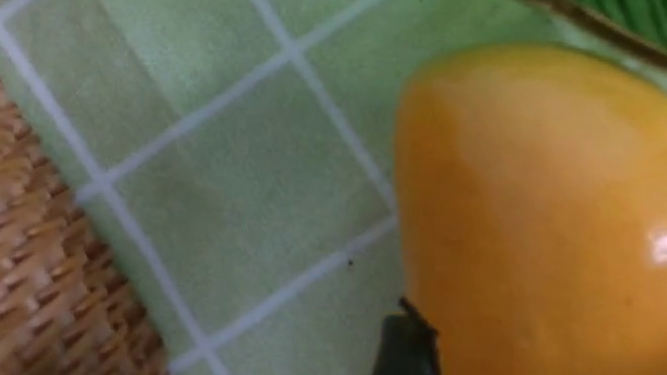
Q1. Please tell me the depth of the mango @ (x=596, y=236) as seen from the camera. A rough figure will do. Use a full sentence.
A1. The mango @ (x=596, y=236) lies at roughly 13 cm from the camera.

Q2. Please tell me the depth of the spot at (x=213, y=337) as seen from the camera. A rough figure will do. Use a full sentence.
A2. The spot at (x=213, y=337) lies at roughly 18 cm from the camera.

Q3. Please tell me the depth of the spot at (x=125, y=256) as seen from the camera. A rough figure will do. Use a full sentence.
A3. The spot at (x=125, y=256) lies at roughly 18 cm from the camera.

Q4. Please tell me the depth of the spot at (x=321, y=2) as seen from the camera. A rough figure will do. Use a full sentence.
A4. The spot at (x=321, y=2) lies at roughly 18 cm from the camera.

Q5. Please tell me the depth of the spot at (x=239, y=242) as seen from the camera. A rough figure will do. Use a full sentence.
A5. The spot at (x=239, y=242) lies at roughly 18 cm from the camera.

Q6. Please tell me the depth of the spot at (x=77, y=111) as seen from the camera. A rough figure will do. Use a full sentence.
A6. The spot at (x=77, y=111) lies at roughly 18 cm from the camera.

